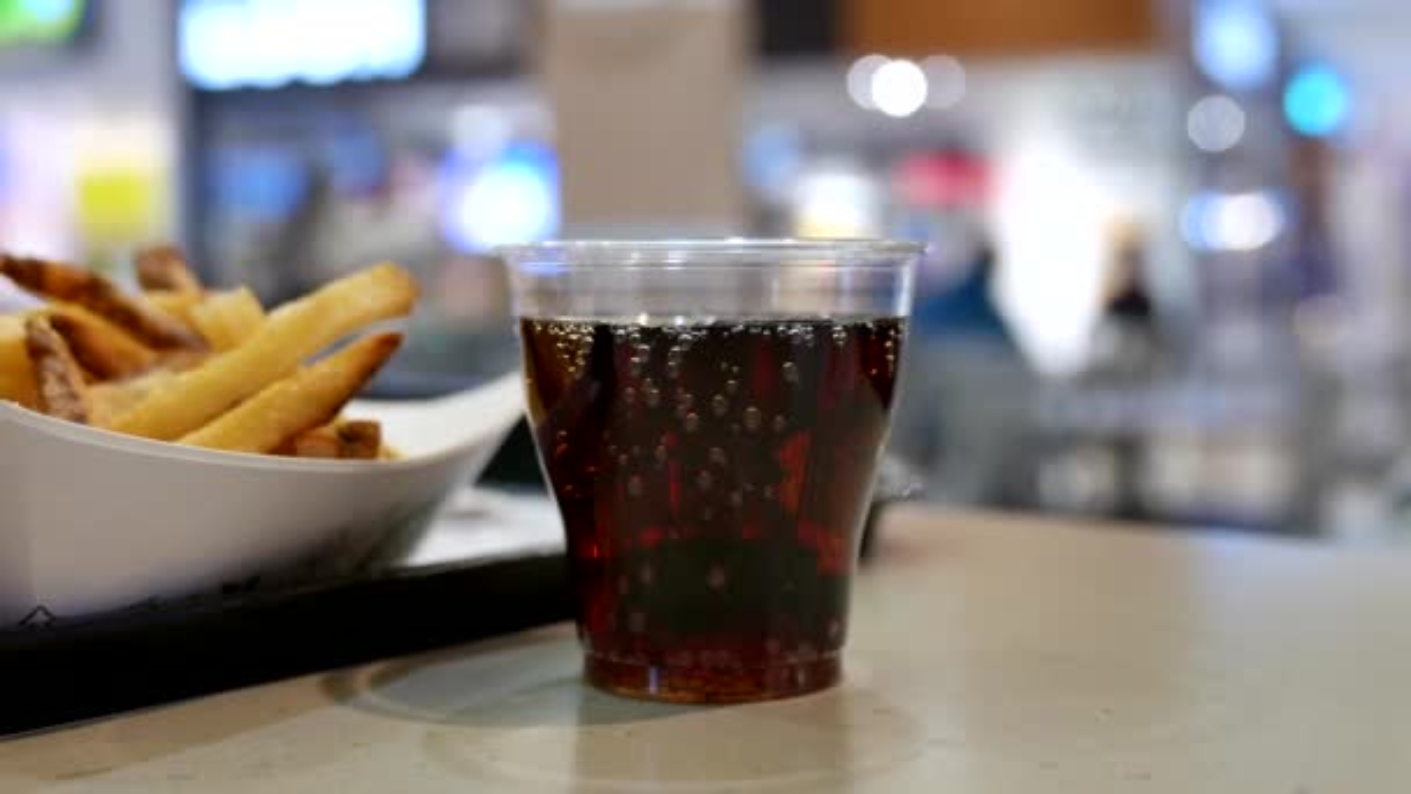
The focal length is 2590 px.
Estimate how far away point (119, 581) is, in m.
0.56
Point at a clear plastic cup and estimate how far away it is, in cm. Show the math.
Position in the image: (711, 449)
Endpoints: (711, 244), (711, 699)
Apparent size = 699 - 244 = 455 px
Real size ≈ 9.9 cm
Depth = focal length × real size / apparent size = 2590 × 9.9 / 455 = 56.4 cm
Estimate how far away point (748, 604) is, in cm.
56.4
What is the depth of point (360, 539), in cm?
58.9
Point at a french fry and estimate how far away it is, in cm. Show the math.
Position in the image: (272, 351)
Endpoints: (117, 430), (409, 275)
Apparent size = √((409 - 117)² + (430 - 275)²) = 331 px
Real size ≈ 7.4 cm
Depth = focal length × real size / apparent size = 2590 × 7.4 / 331 = 57.9 cm
